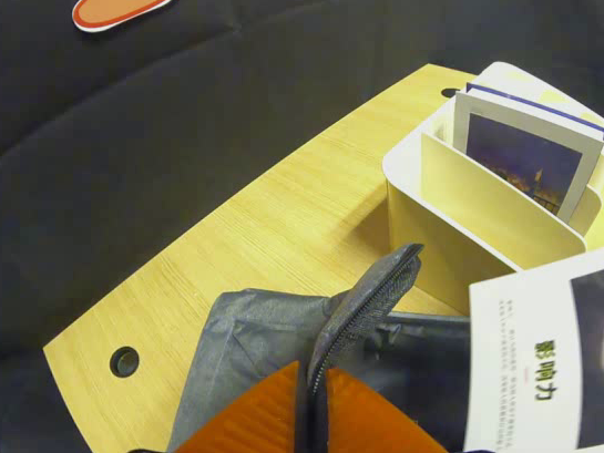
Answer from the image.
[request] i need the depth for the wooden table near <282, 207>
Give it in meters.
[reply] Estimated at 0.595 m.
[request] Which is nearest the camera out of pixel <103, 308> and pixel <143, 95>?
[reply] Pixel <143, 95> is closer to the camera.
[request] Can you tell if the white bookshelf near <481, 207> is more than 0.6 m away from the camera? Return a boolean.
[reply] False
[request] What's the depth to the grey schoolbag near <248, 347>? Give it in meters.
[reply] The grey schoolbag near <248, 347> sits about 0.405 m away.
